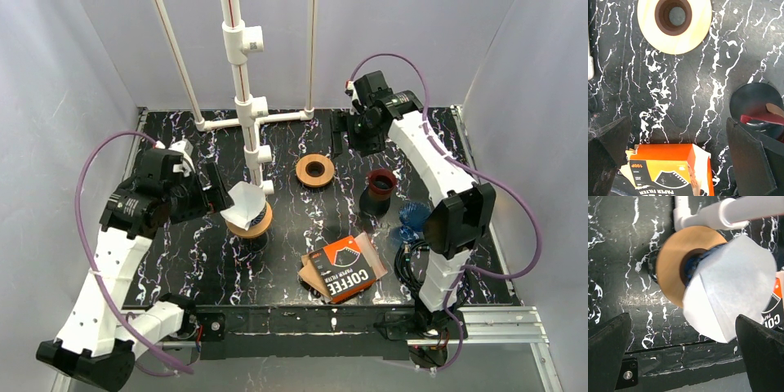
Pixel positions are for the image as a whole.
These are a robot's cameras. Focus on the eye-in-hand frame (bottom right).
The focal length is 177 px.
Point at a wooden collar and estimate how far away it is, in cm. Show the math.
Pixel: (672, 265)
Edge pixels: (662, 291), (706, 227)
Size in pixels = sqrt((706 - 662)^2 + (291 - 227)^2) = 78 px
Actual size: about 10.7 cm
Distance = focal length * actual size / size in pixels = 177 * 10.7 / 78 = 24.3 cm
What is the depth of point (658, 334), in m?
0.41
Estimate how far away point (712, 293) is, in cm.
16.8
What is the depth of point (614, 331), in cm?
11.4
